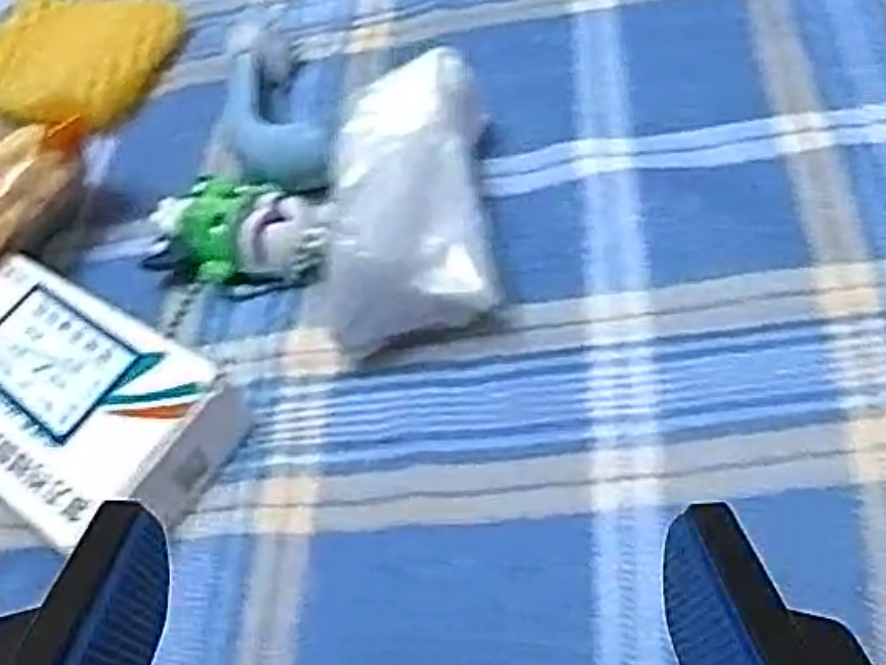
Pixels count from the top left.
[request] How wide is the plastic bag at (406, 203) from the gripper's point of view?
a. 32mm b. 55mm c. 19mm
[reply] a.
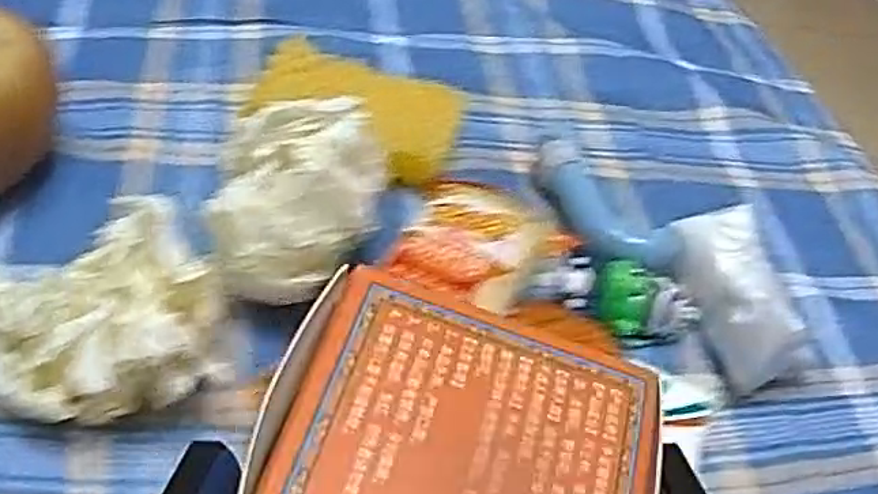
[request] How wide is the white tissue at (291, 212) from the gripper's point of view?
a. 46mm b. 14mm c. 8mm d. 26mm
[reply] a.
